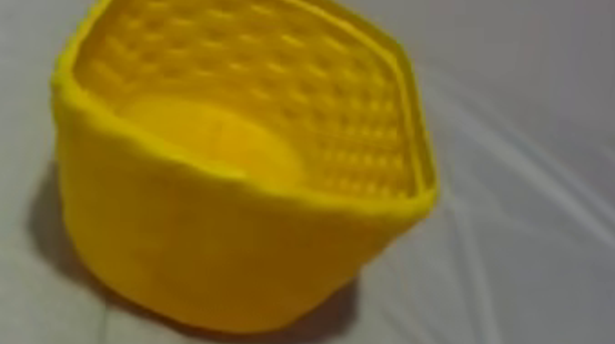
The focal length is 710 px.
Prompt: Need to know if the point at (139, 8) is further from the camera than the point at (46, 19).
Response: Nope

Prompt: Please report the distance between the lens and the point at (383, 264).
Response: Maybe 43.1 cm.

Prompt: What's the distance between the point at (46, 19) and the point at (355, 323)?
Response: That's roughly 32.2 cm.

Prompt: Depth to the point at (255, 99), please.
Response: Depth: 47.9 cm.

